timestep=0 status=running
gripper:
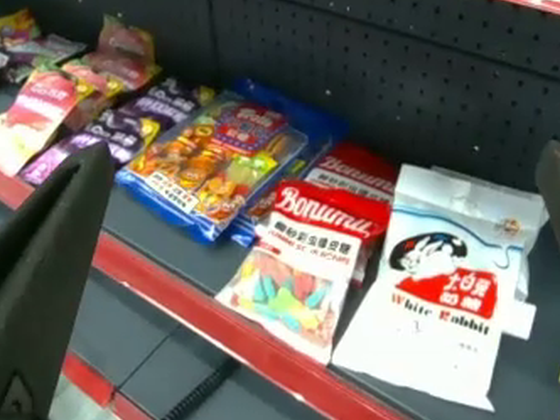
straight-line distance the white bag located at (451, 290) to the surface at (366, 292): 0.080 meters
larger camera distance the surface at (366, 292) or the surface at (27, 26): the surface at (27, 26)
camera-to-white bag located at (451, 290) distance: 0.514 meters
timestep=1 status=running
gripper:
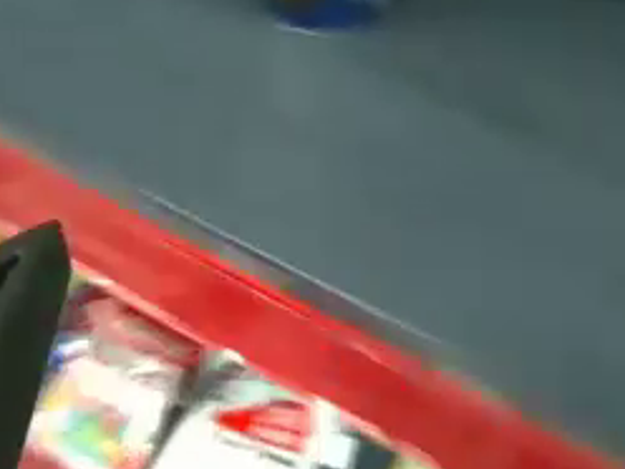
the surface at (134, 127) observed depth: 0.391 meters
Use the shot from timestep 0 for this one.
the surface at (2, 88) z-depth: 0.838 meters
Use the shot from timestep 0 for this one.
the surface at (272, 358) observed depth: 0.540 meters
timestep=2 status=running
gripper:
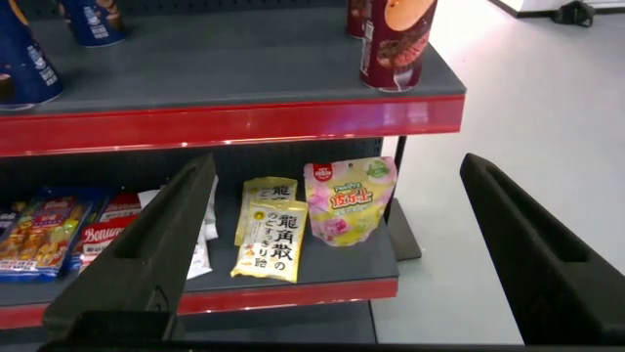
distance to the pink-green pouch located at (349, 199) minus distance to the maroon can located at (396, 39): 0.319 meters
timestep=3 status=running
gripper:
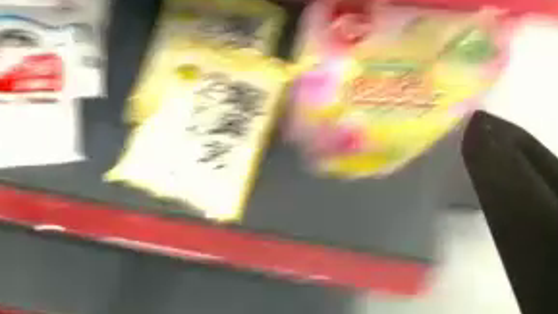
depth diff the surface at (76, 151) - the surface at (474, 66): 0.098 meters
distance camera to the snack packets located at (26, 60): 0.640 meters
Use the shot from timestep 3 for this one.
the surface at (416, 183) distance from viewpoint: 0.695 meters
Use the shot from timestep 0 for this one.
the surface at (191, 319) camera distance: 0.587 meters
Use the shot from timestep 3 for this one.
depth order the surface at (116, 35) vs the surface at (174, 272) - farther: the surface at (174, 272)
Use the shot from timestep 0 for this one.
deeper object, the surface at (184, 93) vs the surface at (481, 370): the surface at (184, 93)
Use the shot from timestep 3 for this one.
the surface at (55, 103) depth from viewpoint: 0.638 meters
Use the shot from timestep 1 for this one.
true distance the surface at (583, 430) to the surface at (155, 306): 0.181 meters
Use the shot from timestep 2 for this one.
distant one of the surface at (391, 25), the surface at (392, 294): the surface at (392, 294)
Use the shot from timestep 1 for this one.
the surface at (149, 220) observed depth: 0.351 meters
